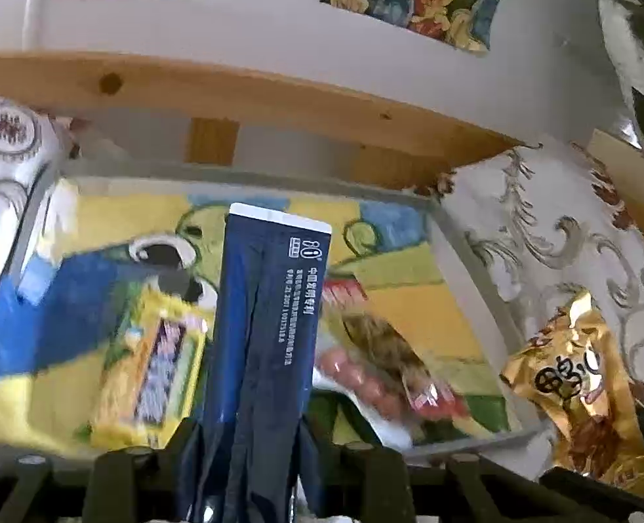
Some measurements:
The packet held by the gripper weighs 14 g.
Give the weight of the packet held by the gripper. 14 g
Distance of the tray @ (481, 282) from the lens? 0.399 m
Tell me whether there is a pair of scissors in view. No, there isn't.
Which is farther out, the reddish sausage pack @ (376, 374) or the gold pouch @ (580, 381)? the reddish sausage pack
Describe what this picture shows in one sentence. A gripper holds up a dark blue packet in front of a grey-rimmed tray with a colourful cartoon lining and some packaged snacks, with patterned fabric and a wooden rail around it.
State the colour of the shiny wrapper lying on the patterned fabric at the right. The wrapper is gold.
